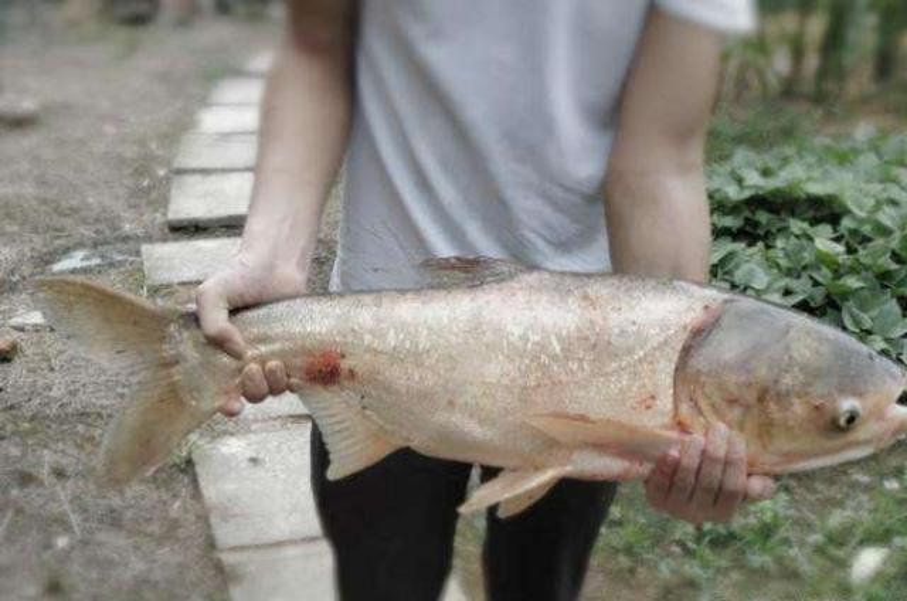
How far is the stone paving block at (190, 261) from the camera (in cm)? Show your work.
Endpoints: (140, 254), (238, 245)
Real span ≈ 32.5 cm
Span in the image = √((238 − 140)² + (254 − 245)²) = 98 px
Focal length ≈ 1510 px
Distance from the camera = focal length × real span / span in the image = 1510 × 32.5 / 98 = 500.8 cm
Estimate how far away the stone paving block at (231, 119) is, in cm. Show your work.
Endpoints: (195, 119), (259, 119)
Real span ≈ 30.5 cm
Span in the image = 259 − 195 = 64 px
Distance from the camera = focal length × real span / span in the image = 1510 × 30.5 / 64 = 719.6 cm
